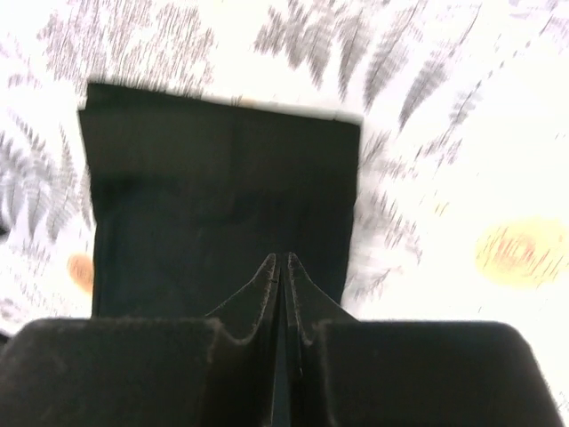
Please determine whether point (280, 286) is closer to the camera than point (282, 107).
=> Yes.
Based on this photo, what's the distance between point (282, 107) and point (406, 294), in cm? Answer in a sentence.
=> It's about 12.1 centimeters.
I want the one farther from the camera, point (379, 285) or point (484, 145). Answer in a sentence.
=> Point (379, 285) is farther.
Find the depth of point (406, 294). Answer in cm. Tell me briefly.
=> 19.3 centimeters, roughly.
